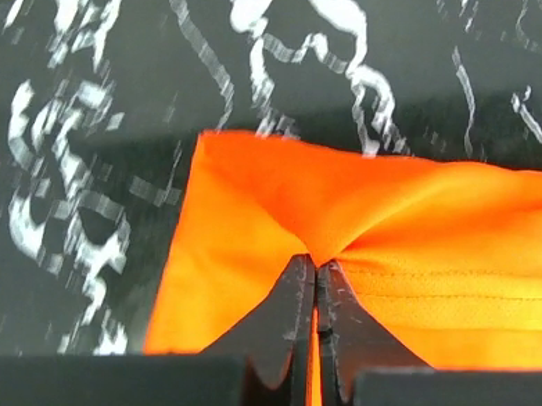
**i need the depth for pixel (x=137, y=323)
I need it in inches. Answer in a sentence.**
Seen from the camera, pixel (x=137, y=323) lies at a depth of 10.4 inches.

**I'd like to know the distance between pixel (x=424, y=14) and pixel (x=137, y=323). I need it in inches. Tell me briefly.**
As the crow flies, pixel (x=424, y=14) to pixel (x=137, y=323) is 8.2 inches.

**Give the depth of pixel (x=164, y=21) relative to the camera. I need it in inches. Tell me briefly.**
In camera coordinates, pixel (x=164, y=21) has a depth of 10.6 inches.

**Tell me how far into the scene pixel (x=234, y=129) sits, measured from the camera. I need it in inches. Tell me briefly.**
The picture puts pixel (x=234, y=129) at a depth of 10.5 inches.

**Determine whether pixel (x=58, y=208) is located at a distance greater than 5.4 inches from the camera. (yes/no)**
Yes.

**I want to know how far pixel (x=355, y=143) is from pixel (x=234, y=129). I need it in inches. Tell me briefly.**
From pixel (x=355, y=143) to pixel (x=234, y=129) it is 2.3 inches.

